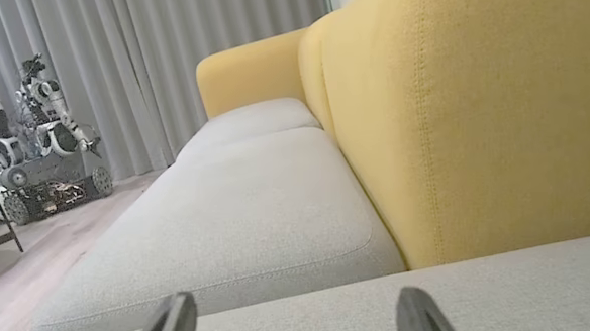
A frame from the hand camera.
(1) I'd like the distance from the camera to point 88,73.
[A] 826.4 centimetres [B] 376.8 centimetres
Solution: [B] 376.8 centimetres
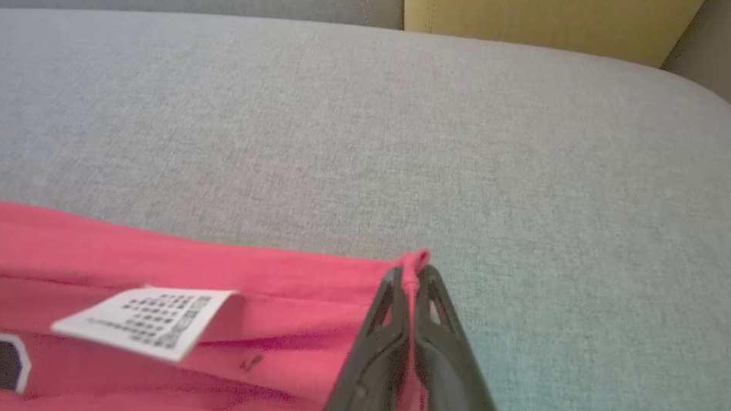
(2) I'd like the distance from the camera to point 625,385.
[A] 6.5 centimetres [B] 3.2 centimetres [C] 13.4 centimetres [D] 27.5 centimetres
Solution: [C] 13.4 centimetres
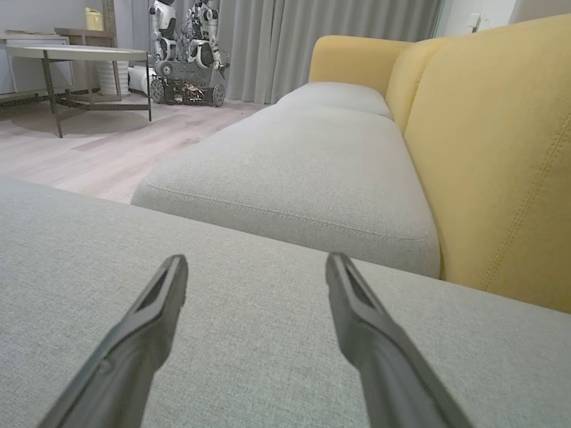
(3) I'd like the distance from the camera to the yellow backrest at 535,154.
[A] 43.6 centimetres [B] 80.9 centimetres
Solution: [A] 43.6 centimetres
